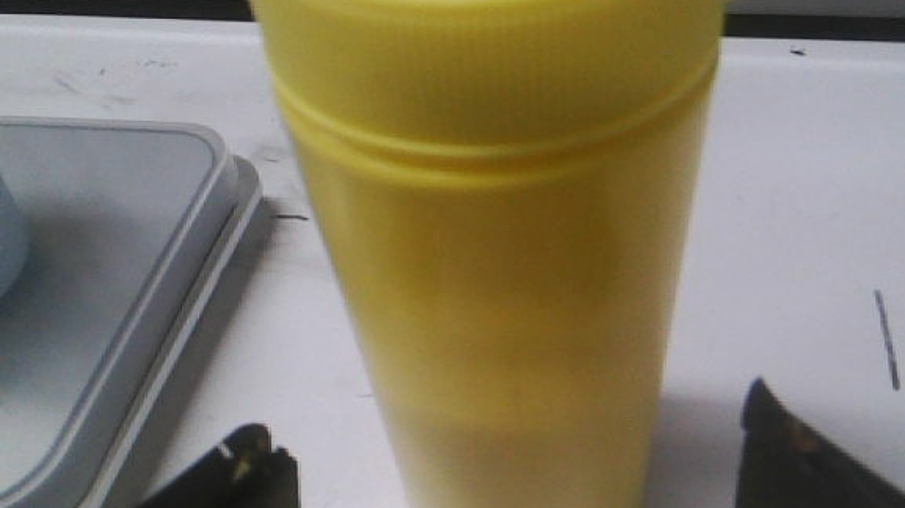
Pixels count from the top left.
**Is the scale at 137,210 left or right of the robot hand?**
Left

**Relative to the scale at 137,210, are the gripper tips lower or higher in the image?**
Lower

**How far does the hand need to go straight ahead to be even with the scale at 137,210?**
5.4 in

